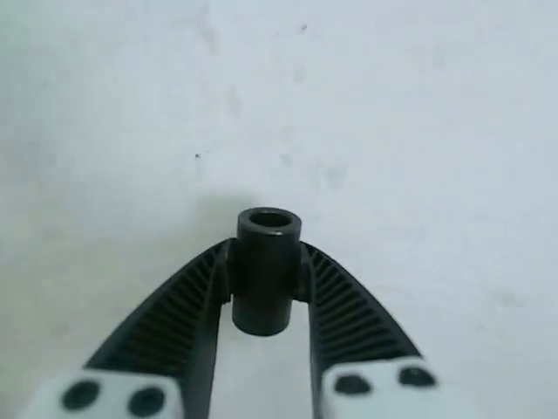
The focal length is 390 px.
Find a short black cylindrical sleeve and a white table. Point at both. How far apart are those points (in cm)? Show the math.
Short black cylindrical sleeve: at (265, 278), depth ≈ 12.3 cm
White table: at (410, 105), depth ≈ 14.8 cm
Offset across the image ≈ 8.1 cm
Depth offset = 14.8 - 12.3 = 2.5 cm
Straight-line distance = sqrt(offset across the image^2 + depth offset^2) = sqrt(8.1^2 + 2.5^2) = 8.5 cm
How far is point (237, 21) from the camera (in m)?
0.14
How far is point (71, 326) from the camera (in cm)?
16.2
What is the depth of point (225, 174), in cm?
15.0
